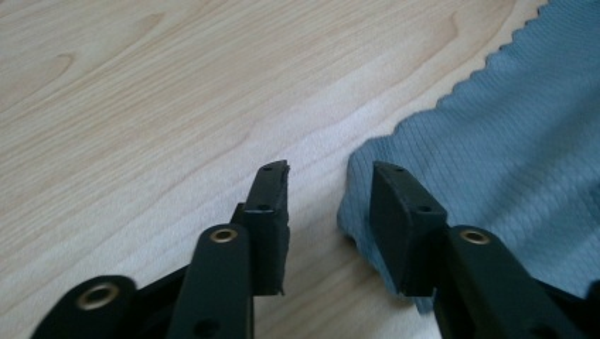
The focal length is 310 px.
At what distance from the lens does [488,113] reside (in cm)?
13.1

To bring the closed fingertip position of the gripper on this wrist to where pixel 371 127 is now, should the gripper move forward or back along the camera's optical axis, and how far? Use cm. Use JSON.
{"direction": "forward", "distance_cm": 2.9}

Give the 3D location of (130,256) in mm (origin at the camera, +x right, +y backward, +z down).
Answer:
(-64, -117, 34)

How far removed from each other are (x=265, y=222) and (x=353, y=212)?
0.047 m

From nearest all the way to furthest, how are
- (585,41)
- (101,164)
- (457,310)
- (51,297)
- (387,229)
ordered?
(457,310), (387,229), (51,297), (101,164), (585,41)

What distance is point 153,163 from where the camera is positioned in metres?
0.133

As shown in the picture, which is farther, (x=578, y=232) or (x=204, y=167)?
(x=204, y=167)

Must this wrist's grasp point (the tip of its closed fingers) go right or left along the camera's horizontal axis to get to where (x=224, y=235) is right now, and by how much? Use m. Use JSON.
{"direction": "left", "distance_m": 0.028}

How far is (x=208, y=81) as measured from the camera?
151mm

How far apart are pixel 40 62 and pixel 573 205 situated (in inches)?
9.39

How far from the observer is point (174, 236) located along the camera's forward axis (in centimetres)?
12.0

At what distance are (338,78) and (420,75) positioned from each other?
0.042 m

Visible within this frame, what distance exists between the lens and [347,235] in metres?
0.117

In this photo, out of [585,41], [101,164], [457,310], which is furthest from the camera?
[585,41]

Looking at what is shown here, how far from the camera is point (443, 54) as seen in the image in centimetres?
15.9

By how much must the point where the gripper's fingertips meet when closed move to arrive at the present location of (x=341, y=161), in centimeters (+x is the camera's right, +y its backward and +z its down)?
(0.8, -2.1, -1.0)

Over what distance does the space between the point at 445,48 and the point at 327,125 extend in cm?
7.9

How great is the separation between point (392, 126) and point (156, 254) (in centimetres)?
11.3

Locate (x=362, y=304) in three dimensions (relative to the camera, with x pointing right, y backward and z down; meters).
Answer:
(0.023, -0.110, 0.049)

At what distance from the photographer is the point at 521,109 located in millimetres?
132

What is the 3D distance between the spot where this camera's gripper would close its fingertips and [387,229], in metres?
0.032

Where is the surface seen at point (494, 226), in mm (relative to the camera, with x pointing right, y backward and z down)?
(64, -100, 19)

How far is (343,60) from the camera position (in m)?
0.157

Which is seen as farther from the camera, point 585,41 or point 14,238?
point 585,41

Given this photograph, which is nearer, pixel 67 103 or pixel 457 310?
pixel 457 310

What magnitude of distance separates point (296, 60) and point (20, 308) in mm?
152

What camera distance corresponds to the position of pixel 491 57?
0.157m
